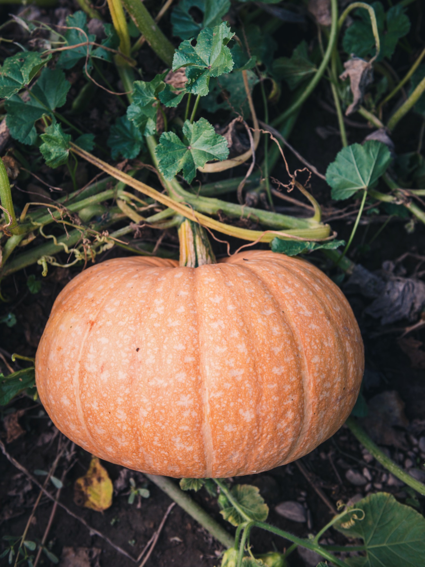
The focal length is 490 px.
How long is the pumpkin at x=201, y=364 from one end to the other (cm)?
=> Probably 24.4 cm.
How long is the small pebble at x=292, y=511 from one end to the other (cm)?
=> Probably 3.2 cm.
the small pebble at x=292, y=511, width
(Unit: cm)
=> roughly 1.9 cm
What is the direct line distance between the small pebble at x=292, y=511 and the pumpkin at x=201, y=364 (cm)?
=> The distance is about 23.5 cm.
